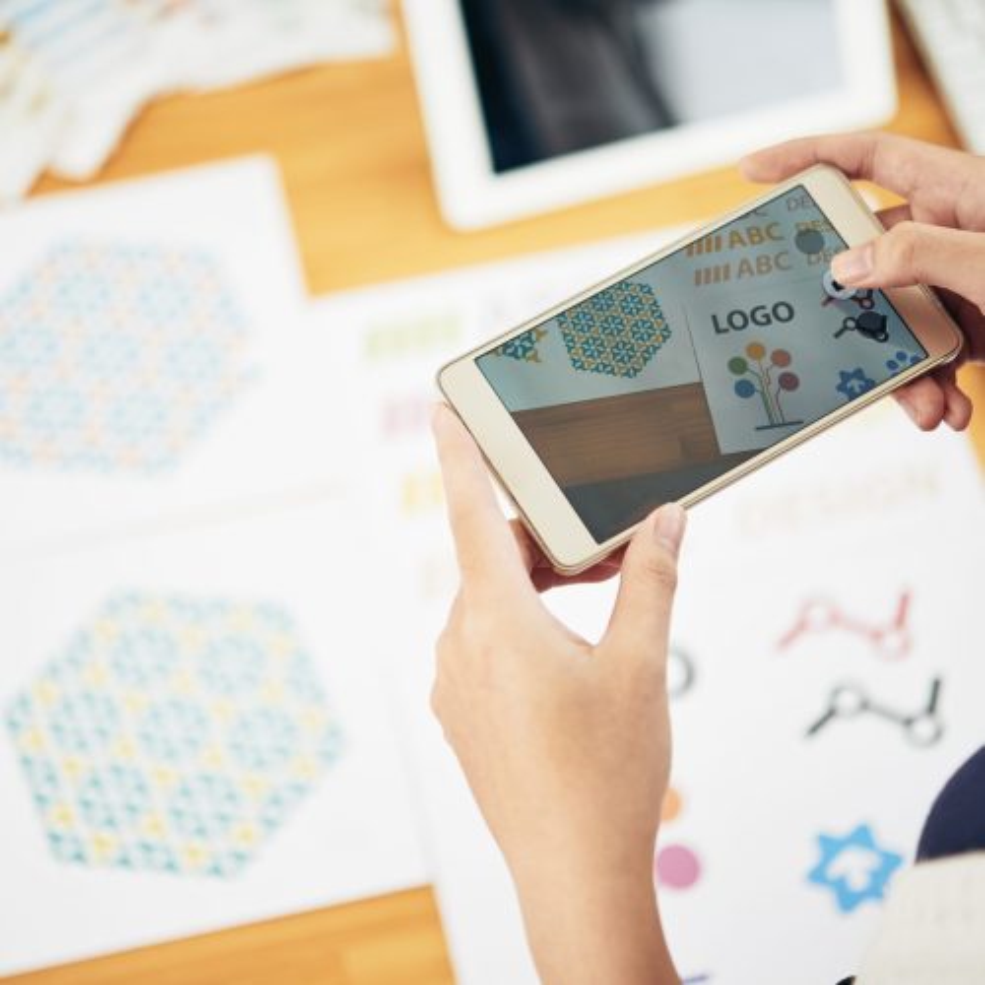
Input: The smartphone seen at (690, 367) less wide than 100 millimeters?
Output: Yes.
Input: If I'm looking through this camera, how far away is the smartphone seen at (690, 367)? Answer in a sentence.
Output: The distance between the lens and the smartphone seen at (690, 367) is 560 millimeters.
